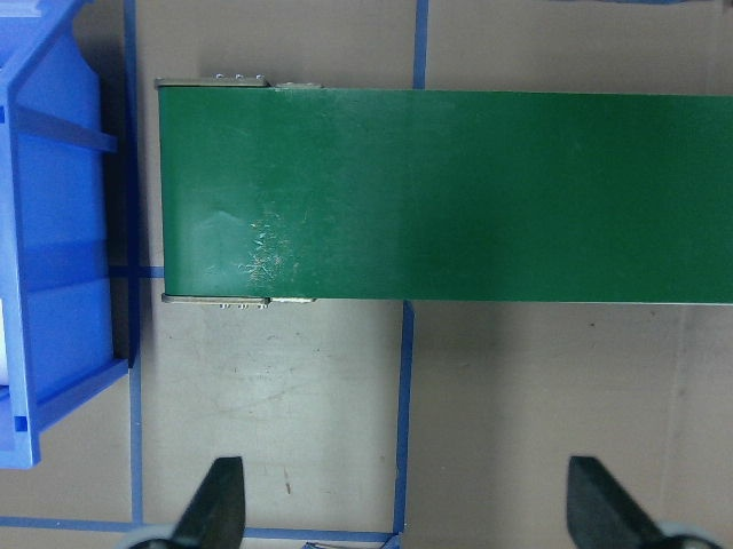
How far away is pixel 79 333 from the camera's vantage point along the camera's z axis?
0.399 meters

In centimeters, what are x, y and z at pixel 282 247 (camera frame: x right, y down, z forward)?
(-6.5, -1.9, 38.5)

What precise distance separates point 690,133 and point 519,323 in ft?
0.624

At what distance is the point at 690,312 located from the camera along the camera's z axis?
453mm

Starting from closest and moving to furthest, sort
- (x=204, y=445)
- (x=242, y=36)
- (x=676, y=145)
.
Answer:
(x=676, y=145) < (x=242, y=36) < (x=204, y=445)

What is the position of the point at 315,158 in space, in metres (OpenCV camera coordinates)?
(-0.040, -0.082, 0.377)

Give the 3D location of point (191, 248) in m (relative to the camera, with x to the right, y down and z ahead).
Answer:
(-0.131, -0.018, 0.385)

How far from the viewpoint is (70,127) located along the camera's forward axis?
36.8cm

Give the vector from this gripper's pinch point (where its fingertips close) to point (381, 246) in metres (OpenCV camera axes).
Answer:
(-0.004, -0.078, 0.225)

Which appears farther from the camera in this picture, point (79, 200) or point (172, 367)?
point (172, 367)

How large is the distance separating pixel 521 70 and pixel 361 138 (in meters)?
0.156

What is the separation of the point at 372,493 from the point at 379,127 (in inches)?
12.41

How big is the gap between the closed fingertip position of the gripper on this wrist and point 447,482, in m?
0.339

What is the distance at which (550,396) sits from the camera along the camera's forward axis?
461mm

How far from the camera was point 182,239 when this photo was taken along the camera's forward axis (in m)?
0.385

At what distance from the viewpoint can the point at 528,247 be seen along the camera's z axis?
1.259 feet

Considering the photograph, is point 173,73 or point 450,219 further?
point 173,73

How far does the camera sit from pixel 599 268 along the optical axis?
383 mm

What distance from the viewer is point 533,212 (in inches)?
14.98

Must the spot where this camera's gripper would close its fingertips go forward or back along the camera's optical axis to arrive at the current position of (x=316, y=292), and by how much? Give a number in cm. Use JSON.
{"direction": "forward", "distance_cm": 22.9}

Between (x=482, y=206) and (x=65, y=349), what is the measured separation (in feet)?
1.037

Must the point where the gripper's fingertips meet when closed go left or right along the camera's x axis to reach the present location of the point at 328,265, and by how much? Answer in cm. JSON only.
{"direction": "left", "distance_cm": 4.4}

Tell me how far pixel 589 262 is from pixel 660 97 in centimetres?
12.3

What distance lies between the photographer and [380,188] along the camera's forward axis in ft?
1.246

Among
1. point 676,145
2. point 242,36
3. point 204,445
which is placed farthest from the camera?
point 204,445

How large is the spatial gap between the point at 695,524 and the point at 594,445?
4.79 inches

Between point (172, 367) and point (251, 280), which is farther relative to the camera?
point (172, 367)
